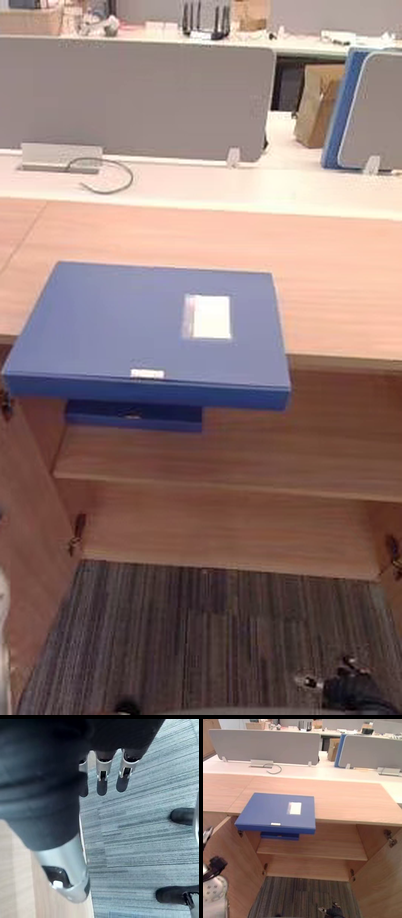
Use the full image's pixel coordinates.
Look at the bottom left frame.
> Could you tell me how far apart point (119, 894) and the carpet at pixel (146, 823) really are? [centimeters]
Estimated: 37.0 centimeters.
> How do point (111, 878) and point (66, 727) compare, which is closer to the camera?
Point (66, 727) sits closer.
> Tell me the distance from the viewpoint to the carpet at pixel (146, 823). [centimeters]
Roughly 59.9 centimeters from the viewpoint.
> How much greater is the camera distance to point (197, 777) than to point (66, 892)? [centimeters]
Around 48.0 centimeters, I think.
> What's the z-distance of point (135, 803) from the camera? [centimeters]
The camera is 62.5 centimeters from point (135, 803).
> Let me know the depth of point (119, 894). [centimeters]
About 61.5 centimeters from the camera.
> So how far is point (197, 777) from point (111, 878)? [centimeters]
Just about 57.9 centimeters.
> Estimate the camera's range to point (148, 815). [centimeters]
Approximately 59.9 centimeters.
